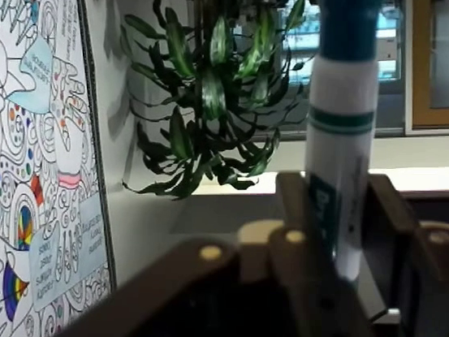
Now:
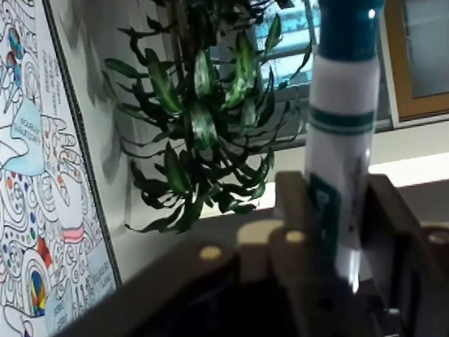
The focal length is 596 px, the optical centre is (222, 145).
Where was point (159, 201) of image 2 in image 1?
[160, 166]
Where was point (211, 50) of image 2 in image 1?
[232, 22]
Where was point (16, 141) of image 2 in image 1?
[24, 76]
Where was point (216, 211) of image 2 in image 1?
[214, 183]
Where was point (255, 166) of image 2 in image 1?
[259, 144]
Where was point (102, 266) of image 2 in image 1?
[94, 218]
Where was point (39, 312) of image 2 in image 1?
[24, 246]
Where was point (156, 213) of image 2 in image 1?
[155, 178]
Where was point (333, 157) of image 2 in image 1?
moved
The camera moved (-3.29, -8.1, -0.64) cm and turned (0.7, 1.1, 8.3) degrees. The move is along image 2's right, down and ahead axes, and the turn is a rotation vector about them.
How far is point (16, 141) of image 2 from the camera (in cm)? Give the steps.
Same point in image 1: (24, 76)
Lens distortion: small
Without the rotation = (24, 76) rotated by (-0.7, -1.1, -8.3) degrees = (4, 113)
Parallax in y = 113 - 141 = -28 px
Pixels from centre = 113 - 145 = -32 px
Depth = (focal length * move down - pixels from centre * move ahead) / parallax = (596 * (-8.1) - (-32) * (-0.64)) / (-28) = (-4827.6 - 20.48) / (-28) = -4848.08 / (-28) = 173.1 cm
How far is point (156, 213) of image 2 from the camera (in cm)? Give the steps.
Same point in image 1: (155, 178)
Lens distortion: small
Without the rotation = (155, 178) rotated by (-0.7, -1.1, -8.3) degrees = (149, 196)
Parallax in y = 196 - 213 = -17 px
Pixels from centre = 196 - 145 = 51 px
Depth = (focal length * move down - pixels from centre * move ahead) / parallax = (596 * (-8.1) - 51 * (-0.64)) / (-17) = (-4827.6 - (-32.64)) / (-17) = -4794.96 / (-17) = 282.1 cm
